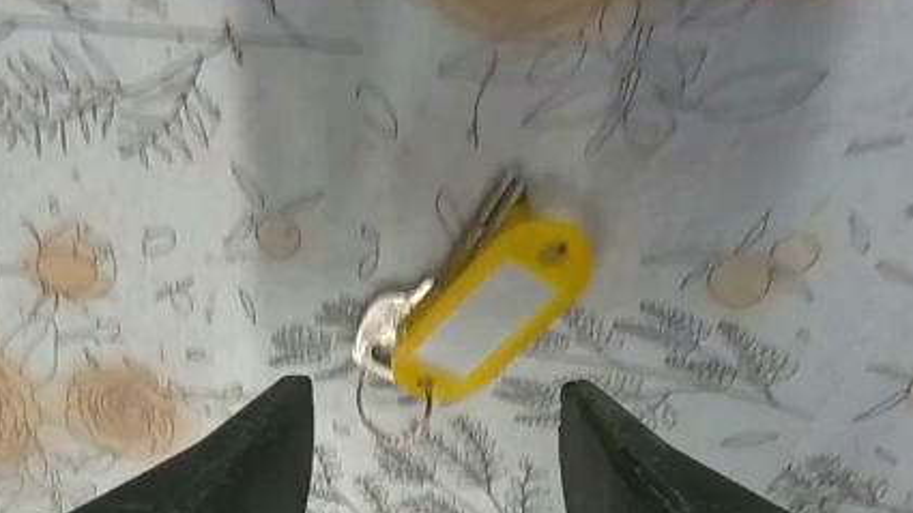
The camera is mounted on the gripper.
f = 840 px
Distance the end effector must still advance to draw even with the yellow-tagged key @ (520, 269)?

The yellow-tagged key @ (520, 269): 2.4 cm.

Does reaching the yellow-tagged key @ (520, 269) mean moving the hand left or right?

It's right for the yellow-tagged key @ (520, 269).

